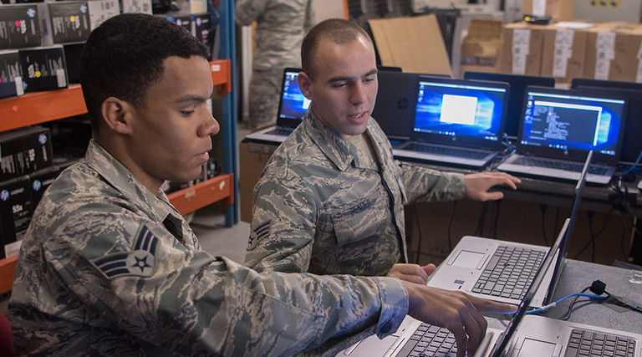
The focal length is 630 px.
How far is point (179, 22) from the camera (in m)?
3.488
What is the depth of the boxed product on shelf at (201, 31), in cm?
366.4
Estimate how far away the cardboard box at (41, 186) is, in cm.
277.9
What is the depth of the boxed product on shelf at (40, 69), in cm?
268.6
